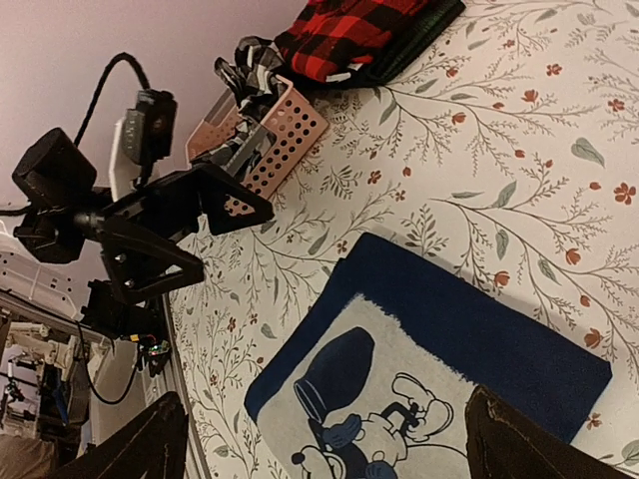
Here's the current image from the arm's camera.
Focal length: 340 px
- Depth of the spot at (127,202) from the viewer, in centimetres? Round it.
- Roughly 23cm.
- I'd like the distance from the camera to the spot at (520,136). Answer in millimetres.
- It's 241mm away.
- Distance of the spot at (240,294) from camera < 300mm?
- no
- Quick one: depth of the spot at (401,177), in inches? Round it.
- It's roughly 12in from the lens.
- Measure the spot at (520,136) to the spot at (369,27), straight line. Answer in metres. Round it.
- 0.23m or so.
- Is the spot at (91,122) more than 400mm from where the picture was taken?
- yes
